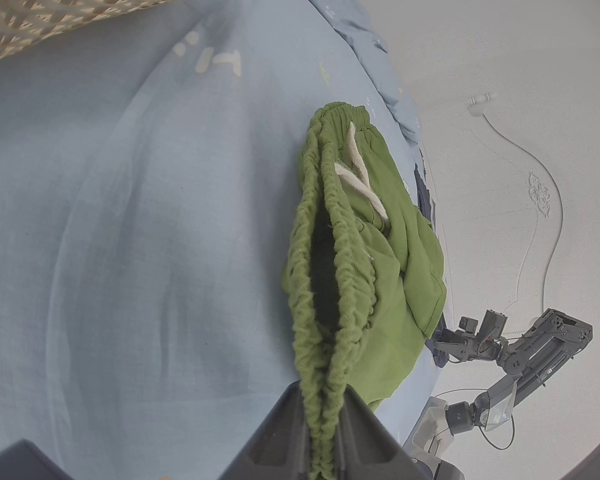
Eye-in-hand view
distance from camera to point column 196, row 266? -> 9.4 cm.
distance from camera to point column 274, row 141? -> 15.5 cm.
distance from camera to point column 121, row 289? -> 6.8 cm.
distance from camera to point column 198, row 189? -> 10.3 cm.
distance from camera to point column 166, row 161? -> 9.2 cm.
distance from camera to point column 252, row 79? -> 14.8 cm.
